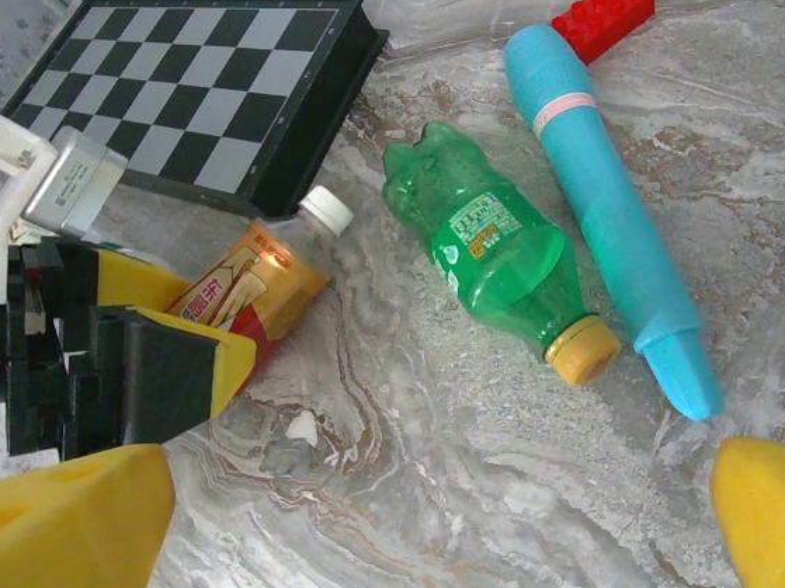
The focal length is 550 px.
Q: Would the yellow cap near (583, 351) need a longer hook than the red toy brick near (604, 11) to pull it in to the camera?
A: No.
Q: Moving sideways, through which edge could the yellow cap near (583, 351) leave the frame after the shorter trip: left or right?
A: Right.
Q: Is the yellow cap near (583, 351) in the direction the gripper goes when it moves left in the camera image?
A: No.
Q: If the robot must leave behind whichever item appears nearer the top of the photo, which of the yellow cap near (583, 351) or the red toy brick near (604, 11) does it take?
A: The yellow cap.
Q: Sideways bump of the red toy brick near (604, 11) with the gripper: leading edge is left or right, camera view?
A: Right.
Q: If this photo were turned upside down, which would then appear higher in it: the red toy brick near (604, 11) or the teal pen-like tube near (604, 205)?
A: The teal pen-like tube.
